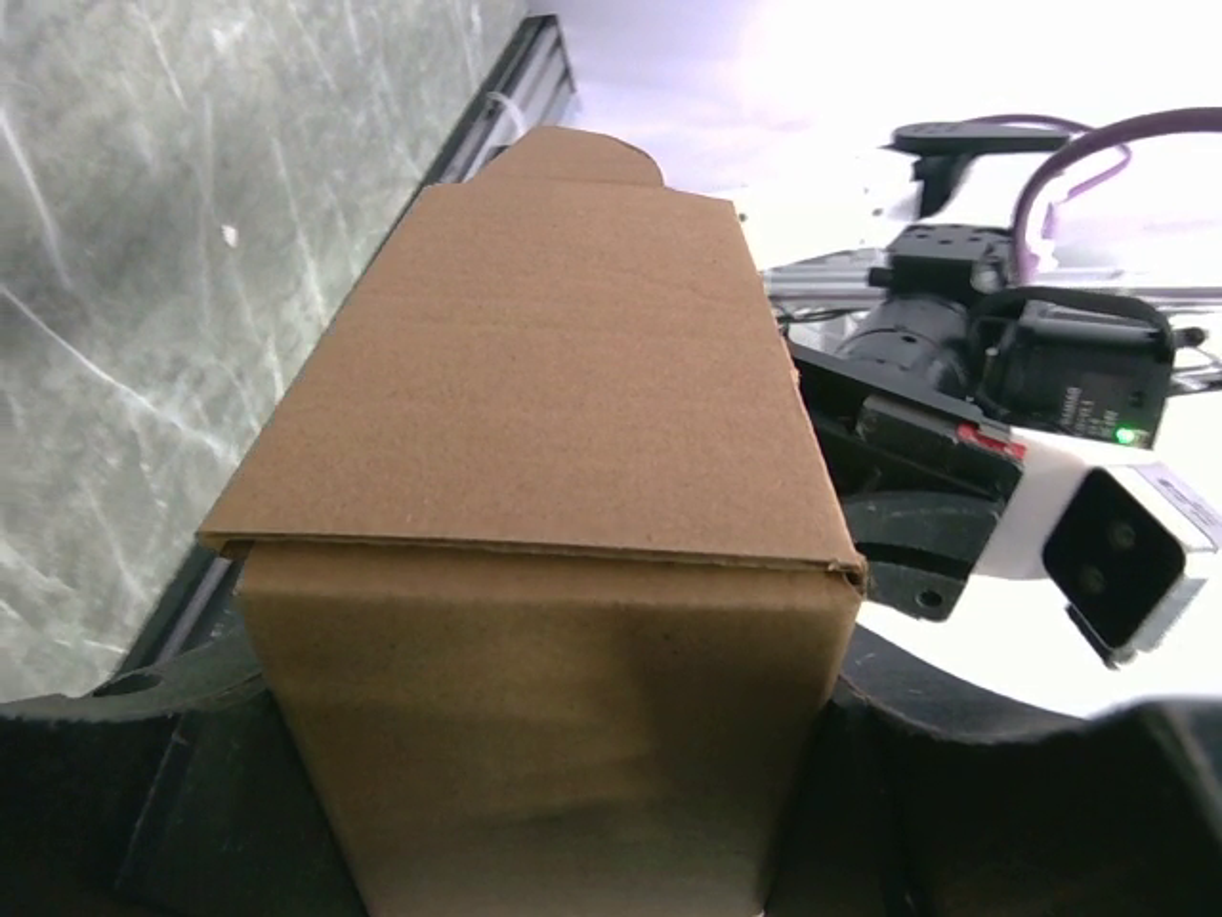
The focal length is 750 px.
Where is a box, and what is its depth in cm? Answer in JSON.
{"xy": [531, 516], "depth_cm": 6.8}
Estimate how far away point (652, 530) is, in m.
0.067
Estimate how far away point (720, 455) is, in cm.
7.7
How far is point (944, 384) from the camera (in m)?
0.280
